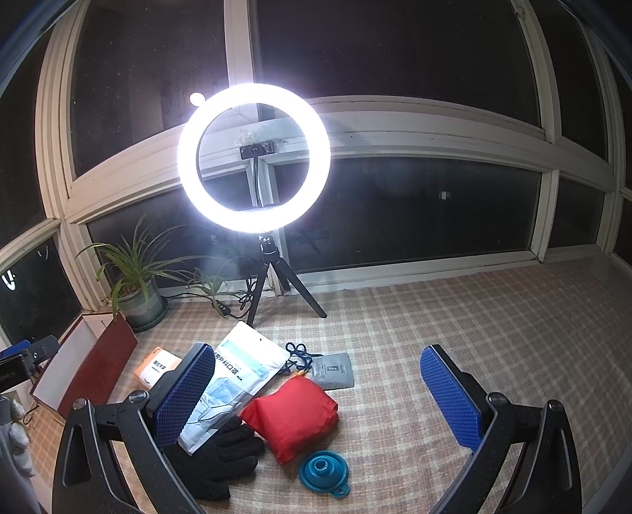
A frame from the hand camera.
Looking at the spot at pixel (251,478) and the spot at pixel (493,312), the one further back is the spot at pixel (493,312).
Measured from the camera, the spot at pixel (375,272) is 63.4cm away.
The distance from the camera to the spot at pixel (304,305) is 57.4cm.
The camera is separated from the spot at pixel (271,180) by 49.7cm.
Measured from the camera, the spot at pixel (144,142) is 40.7cm away.
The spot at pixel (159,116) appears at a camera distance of 39.8cm.
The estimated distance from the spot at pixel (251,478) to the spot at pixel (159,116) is 72.6cm.
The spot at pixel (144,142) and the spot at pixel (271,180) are 33.7cm apart.
